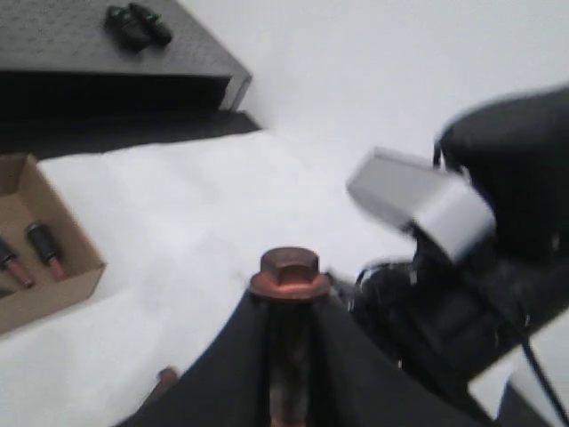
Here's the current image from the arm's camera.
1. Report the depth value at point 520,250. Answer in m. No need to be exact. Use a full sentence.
Judging by eye, point 520,250 is 0.24 metres from the camera.
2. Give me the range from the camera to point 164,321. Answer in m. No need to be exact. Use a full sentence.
The camera sees point 164,321 at a depth of 0.46 metres.
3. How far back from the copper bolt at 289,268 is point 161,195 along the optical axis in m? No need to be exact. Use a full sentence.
Along the optical axis, point 161,195 is offset behind the copper bolt at 289,268 by 0.50 metres.
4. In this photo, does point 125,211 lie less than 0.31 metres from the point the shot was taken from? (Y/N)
N.
